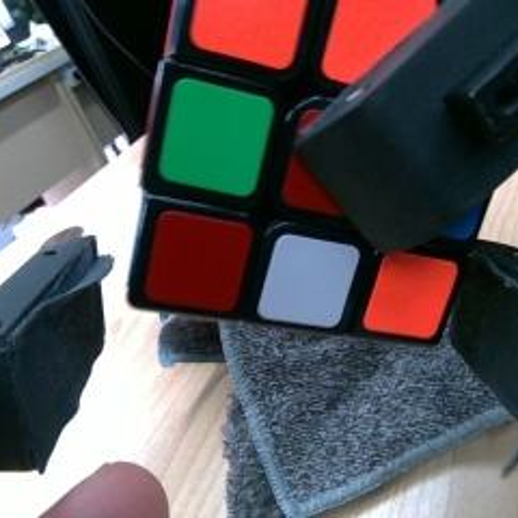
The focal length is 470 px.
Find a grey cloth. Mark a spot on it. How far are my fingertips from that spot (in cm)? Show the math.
Where the fingertips would meet: at (270, 289), depth ~ 11.4 cm
Grey cloth: at (350, 406), depth ~ 18.5 cm
Forward = object depth - fingertip depth = 18.5 - 11.4 = 7.1 cm
Right of the fingertips ~ 3.8 cm
Down from the fingertips ~ 5.1 cm
Straight-line distance = sqrt(forward**2 + right**2 + down**2) = sqrt(7.1**2 + 3.8**2 + 5.1**2) = 9.5 cm
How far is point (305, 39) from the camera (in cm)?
8.8
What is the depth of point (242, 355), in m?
0.201
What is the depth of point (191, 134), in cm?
9.3
